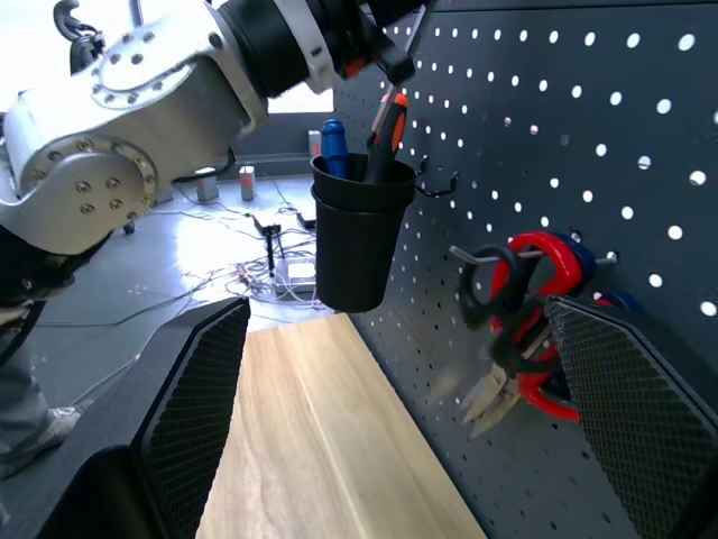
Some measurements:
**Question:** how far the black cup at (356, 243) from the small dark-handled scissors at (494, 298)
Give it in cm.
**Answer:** 13.0 cm

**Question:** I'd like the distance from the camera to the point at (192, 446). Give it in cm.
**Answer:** 7.1 cm

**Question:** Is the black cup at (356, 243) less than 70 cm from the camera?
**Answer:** yep

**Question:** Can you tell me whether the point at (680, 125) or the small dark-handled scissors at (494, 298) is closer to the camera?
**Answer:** the point at (680, 125)

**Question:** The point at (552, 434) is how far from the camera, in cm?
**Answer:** 27.3 cm

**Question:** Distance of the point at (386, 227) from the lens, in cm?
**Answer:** 32.5 cm

